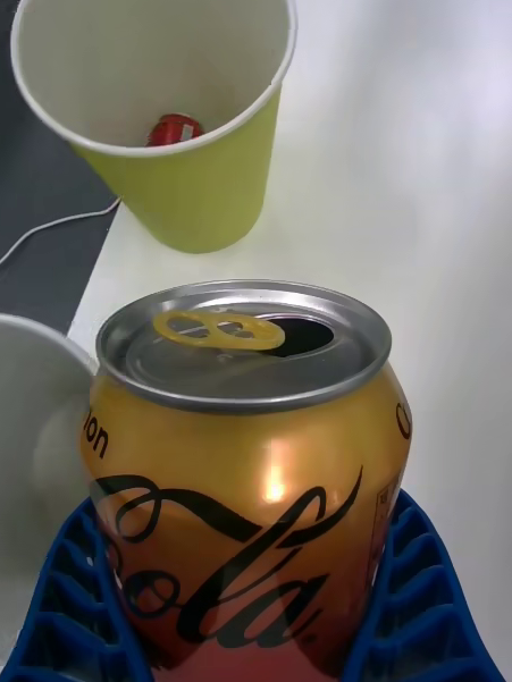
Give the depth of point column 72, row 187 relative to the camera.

140.9 cm.

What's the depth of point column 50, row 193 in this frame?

141.0 cm.

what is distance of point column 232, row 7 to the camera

38.0 cm.

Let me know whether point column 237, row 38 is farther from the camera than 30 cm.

Yes.

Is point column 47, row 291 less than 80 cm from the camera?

No.

